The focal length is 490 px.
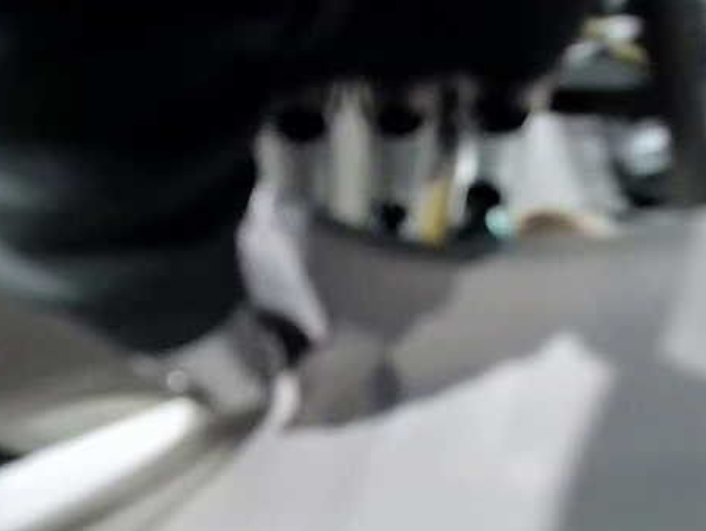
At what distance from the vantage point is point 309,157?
0.122 m

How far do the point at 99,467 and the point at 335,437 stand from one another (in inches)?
2.15

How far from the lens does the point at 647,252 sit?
0.122m

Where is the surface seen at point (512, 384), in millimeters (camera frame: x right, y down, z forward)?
(37, 27, 111)

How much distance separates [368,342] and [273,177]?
47 millimetres

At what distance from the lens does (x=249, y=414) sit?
115 millimetres

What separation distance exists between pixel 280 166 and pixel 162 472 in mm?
77

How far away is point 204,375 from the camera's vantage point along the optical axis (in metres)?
0.094

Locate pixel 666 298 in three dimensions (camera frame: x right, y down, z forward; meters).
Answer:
(0.073, 0.008, 0.114)

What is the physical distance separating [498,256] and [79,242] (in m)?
0.093

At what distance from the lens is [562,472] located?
0.092m

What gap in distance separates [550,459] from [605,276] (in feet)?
0.162

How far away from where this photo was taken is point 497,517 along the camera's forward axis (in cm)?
8.7

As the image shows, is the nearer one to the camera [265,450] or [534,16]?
[534,16]

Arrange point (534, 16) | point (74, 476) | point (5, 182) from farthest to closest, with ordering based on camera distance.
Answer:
point (74, 476) → point (534, 16) → point (5, 182)

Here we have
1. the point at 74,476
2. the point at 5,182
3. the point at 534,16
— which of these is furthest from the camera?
the point at 74,476

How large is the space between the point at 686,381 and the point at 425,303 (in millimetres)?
58

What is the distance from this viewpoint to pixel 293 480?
10.4 cm

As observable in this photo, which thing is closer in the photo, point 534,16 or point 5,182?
point 5,182

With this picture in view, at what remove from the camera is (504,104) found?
102 millimetres

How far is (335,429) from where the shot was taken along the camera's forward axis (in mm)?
113

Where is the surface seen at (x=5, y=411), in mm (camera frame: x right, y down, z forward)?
(-96, 40, 134)

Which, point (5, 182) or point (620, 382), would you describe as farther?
point (620, 382)
